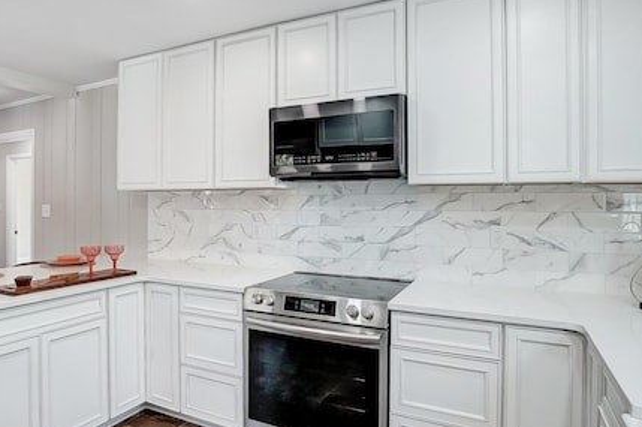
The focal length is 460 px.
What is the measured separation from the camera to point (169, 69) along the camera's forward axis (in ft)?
10.2

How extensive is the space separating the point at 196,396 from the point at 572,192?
7.65 feet

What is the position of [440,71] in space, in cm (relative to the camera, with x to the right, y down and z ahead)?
(59, -72, 243)

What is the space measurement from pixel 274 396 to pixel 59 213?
2991 millimetres

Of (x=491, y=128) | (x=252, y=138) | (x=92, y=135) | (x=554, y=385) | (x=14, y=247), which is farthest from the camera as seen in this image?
(x=14, y=247)

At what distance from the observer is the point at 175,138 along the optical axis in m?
3.09

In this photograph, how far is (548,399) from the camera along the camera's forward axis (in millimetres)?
1965

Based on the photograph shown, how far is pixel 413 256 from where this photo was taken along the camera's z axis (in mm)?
2763

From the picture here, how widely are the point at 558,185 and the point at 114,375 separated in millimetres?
2667

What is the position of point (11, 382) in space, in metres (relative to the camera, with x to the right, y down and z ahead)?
(-1.47, 0.81, 1.98)

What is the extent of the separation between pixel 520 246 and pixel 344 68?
4.40 ft

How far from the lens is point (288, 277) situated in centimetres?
282

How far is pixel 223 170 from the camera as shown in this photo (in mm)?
2934

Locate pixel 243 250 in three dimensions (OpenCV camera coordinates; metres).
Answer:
(-0.58, 0.27, 3.27)

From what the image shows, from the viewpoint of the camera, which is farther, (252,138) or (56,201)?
(56,201)

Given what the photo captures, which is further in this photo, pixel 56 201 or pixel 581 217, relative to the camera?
pixel 56 201

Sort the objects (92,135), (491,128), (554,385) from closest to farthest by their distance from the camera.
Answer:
(554,385), (491,128), (92,135)

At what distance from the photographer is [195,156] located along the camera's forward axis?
3.02 metres

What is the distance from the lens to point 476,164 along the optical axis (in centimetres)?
237

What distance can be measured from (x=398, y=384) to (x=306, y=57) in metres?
1.84

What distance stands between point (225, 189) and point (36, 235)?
2480 mm

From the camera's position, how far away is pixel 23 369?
6.68 ft
